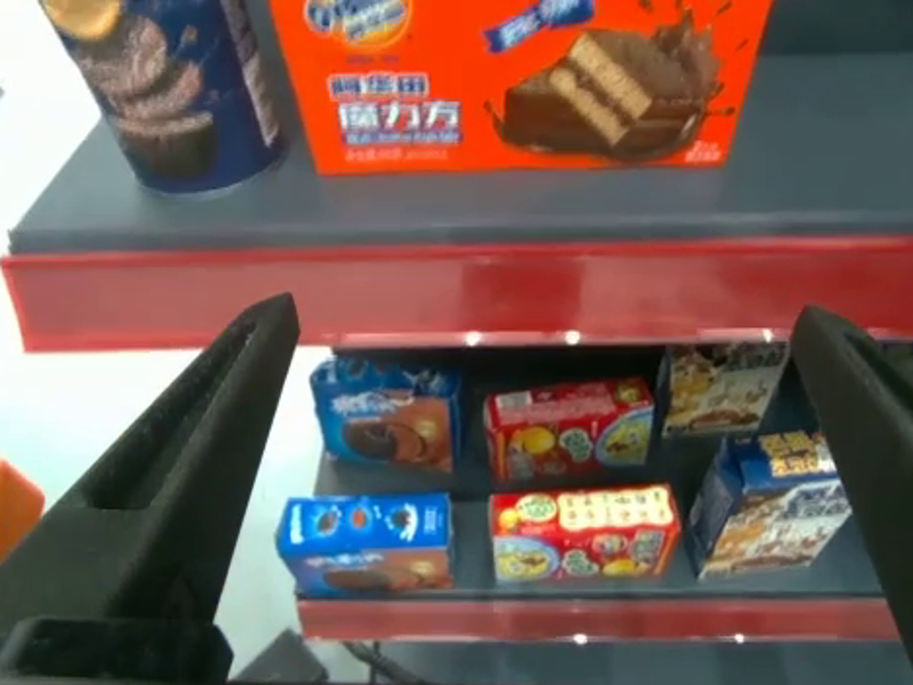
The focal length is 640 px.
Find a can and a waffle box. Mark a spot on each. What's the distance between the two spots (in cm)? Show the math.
Can: pixel (166, 51), depth ~ 21.8 cm
Waffle box: pixel (496, 84), depth ~ 23.5 cm
Offset across the image ~ 11.4 cm
Depth offset = 23.5 - 21.8 = 1.7 cm
Distance = sqrt(offset across the image**2 + depth offset**2) = sqrt(11.4**2 + 1.7**2) = 11.5 cm
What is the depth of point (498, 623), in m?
0.549
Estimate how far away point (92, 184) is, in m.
0.271
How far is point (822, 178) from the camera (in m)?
0.254
